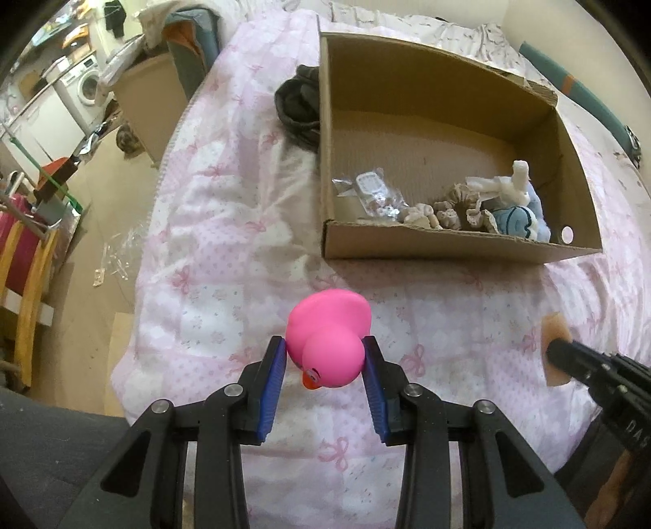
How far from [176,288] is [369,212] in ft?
0.60

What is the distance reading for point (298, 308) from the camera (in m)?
0.12

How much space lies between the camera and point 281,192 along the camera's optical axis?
24.0 centimetres

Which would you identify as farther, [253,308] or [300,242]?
[300,242]

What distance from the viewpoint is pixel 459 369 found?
0.17 m

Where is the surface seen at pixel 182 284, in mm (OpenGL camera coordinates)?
(-121, -7, -194)

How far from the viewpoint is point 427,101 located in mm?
214

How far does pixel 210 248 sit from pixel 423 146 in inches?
9.63

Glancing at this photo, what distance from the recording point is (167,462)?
46 mm

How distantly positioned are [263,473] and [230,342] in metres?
0.10

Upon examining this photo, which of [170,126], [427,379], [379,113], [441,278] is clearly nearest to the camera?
[427,379]

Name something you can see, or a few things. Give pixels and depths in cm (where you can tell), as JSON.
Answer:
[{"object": "pink rubber duck", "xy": [328, 342], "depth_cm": 10.4}, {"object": "wooden rack", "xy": [29, 277]}, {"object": "cardboard box", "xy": [448, 244], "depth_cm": 14.8}, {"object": "dark garment", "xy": [297, 106], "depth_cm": 25.4}, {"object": "washing machine", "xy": [86, 86]}]

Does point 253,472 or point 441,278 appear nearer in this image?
point 253,472

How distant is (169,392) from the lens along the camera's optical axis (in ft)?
0.50

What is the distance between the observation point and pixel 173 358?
16.8 cm

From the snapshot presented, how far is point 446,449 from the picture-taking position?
5.0 centimetres

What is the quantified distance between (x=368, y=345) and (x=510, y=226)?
0.18 meters

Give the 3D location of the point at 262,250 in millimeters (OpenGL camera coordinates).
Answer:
(-49, 21, -199)
